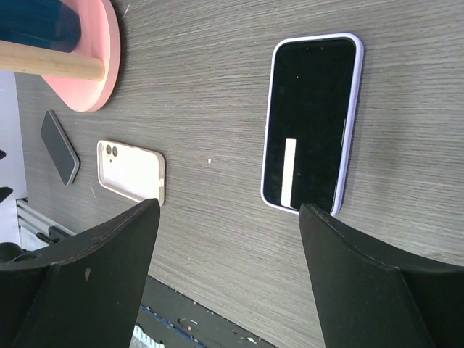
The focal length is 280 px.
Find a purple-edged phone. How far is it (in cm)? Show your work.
Position in the image: (312, 123)
Edges: (266, 118), (354, 126)
Size in the image = sqrt((354 - 266)^2 + (126 - 118)^2) = 88 px
True size ≈ 7.5 cm
Distance = focal length * true size / size in the image = 280 * 7.5 / 88 = 23.9 cm
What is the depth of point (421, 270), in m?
0.06
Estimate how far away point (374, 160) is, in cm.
22.3
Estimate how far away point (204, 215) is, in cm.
34.0
